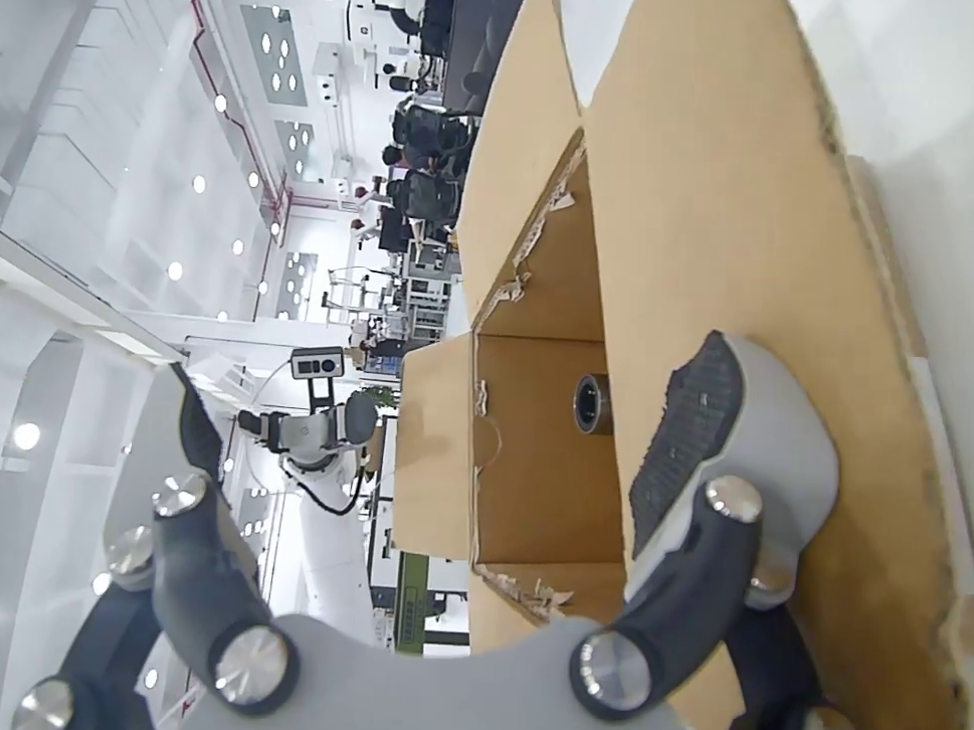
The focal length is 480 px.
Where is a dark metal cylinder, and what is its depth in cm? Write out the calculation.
Pixel: (591, 403)
Edge pixels: (593, 373), (593, 433)
Apparent size = 433 - 373 = 60 px
Real size ≈ 5.4 cm
Distance = focal length · real size / apparent size = 480 · 5.4 / 60 = 43.2 cm
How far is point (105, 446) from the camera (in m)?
4.564
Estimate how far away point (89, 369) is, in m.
4.362
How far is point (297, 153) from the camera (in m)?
6.946
